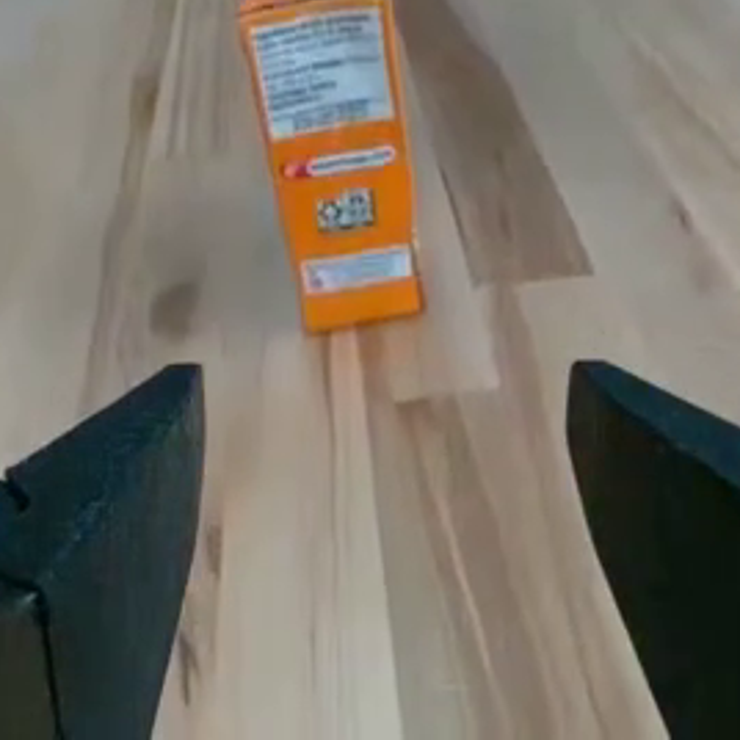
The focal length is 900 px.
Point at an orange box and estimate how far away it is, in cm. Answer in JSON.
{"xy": [316, 4], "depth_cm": 24.0}
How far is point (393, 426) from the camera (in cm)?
27.9
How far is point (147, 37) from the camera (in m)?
0.54
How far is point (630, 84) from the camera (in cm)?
42.6
